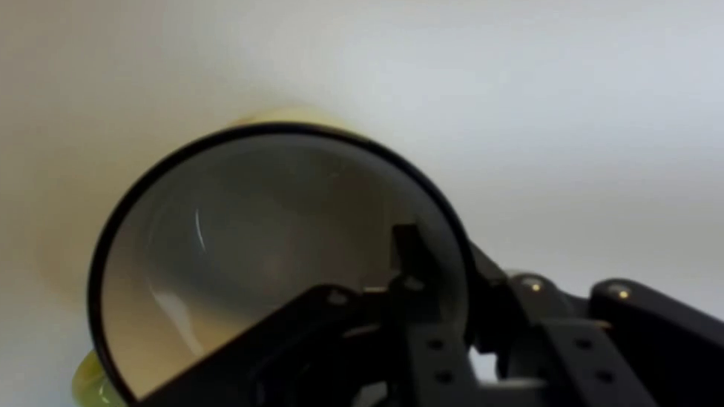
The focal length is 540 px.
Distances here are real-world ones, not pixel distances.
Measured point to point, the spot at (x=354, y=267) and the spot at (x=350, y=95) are 3 inches apart.
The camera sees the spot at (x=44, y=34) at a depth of 8 inches.
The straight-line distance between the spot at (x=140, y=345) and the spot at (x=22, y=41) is 5 inches.
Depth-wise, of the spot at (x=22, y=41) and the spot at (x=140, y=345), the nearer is the spot at (x=140, y=345).
